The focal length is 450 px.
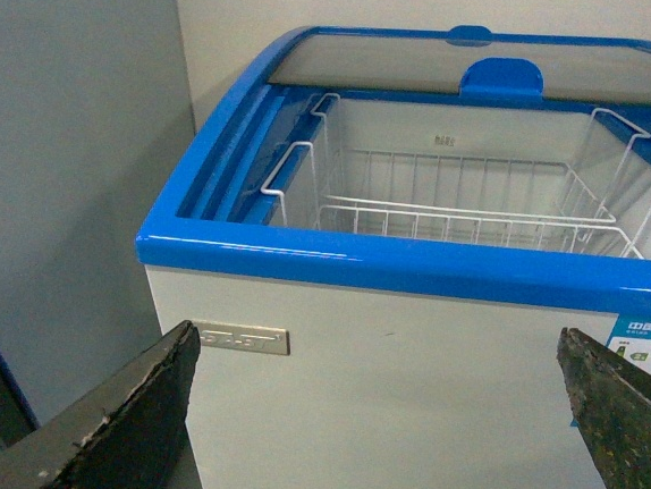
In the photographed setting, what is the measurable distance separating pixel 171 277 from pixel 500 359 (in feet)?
0.735

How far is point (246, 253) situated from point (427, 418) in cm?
18.2

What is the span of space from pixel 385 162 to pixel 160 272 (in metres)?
0.562

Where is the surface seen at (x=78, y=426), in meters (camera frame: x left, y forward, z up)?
(0.036, 0.067, -0.027)

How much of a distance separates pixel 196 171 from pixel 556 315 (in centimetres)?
26.4

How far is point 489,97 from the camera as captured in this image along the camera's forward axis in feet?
1.422

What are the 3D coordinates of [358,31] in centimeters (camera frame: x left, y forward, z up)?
(-5.3, 71.2, 33.7)

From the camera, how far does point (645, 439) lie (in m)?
0.074

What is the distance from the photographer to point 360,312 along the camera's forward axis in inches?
11.47

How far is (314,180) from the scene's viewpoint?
1.801 ft

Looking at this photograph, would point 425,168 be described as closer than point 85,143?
No

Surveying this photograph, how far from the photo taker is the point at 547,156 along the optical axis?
74.1cm

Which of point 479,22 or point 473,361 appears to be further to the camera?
point 479,22

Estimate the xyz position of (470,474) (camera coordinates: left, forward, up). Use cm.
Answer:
(-11.6, 35.8, -18.5)

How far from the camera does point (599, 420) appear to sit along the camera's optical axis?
0.084 meters

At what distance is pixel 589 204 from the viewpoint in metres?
0.659

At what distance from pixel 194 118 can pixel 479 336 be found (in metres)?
0.740

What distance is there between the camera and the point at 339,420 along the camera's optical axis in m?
0.344

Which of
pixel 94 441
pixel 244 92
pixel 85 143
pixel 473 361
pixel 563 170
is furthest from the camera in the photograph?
pixel 563 170

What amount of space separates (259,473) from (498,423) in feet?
0.678

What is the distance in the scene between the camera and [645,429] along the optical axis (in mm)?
74

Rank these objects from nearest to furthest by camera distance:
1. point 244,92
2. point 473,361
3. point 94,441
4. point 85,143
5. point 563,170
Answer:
point 94,441, point 473,361, point 244,92, point 85,143, point 563,170

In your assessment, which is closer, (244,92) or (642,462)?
(642,462)
